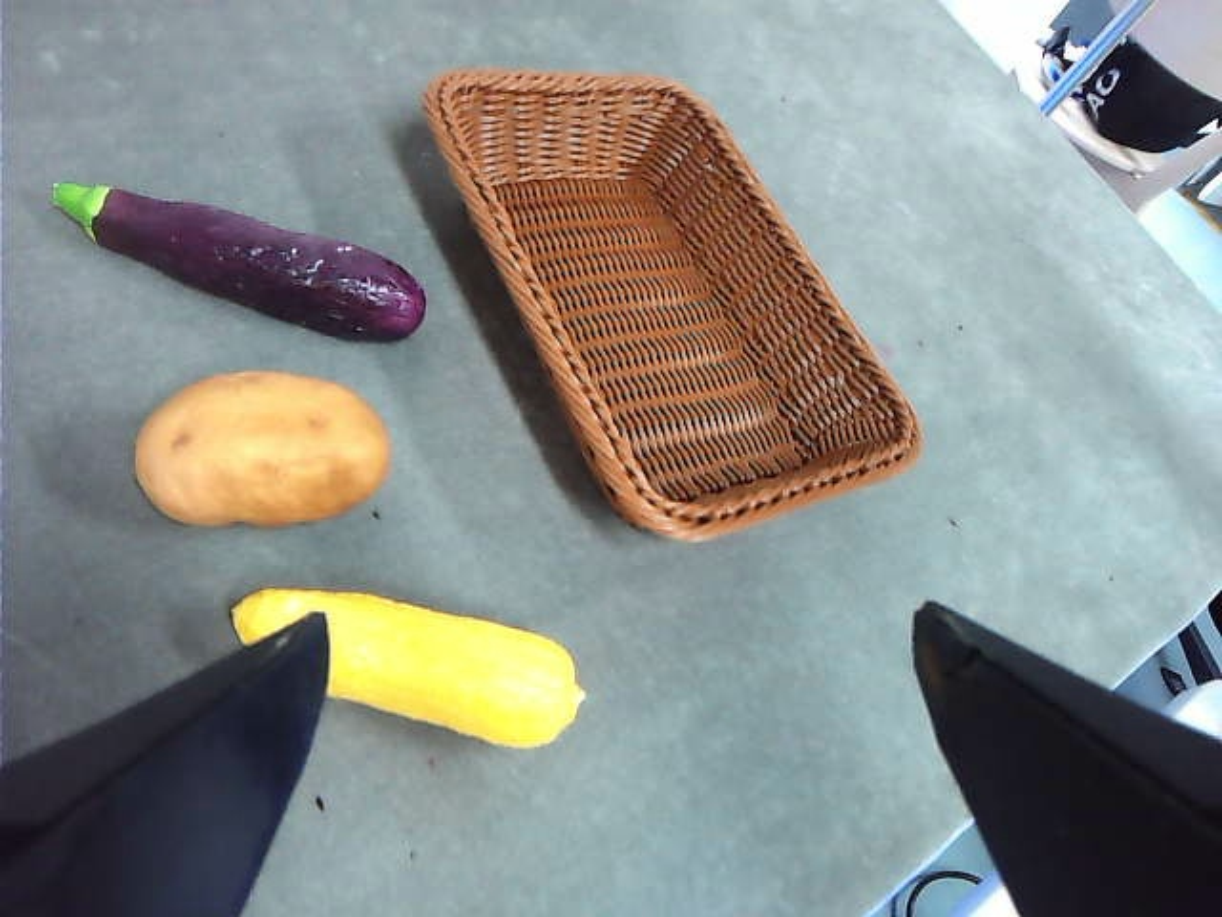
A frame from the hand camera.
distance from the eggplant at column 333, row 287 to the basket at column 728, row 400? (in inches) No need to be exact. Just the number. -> 9
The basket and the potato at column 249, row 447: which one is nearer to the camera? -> potato
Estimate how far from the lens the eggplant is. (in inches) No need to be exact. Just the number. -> 16
